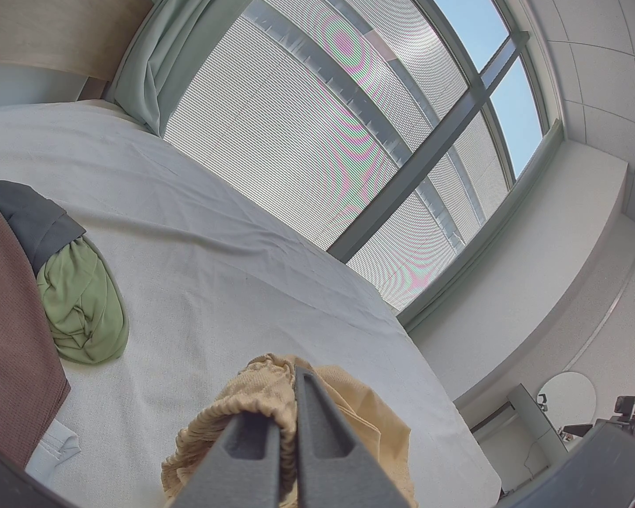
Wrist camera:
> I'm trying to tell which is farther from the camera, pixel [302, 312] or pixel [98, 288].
pixel [302, 312]
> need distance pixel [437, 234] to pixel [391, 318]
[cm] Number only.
83
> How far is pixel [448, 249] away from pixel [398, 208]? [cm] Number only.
76
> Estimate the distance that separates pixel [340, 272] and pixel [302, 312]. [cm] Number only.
70
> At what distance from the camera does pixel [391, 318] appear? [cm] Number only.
134
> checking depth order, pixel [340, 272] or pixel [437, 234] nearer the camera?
pixel [340, 272]
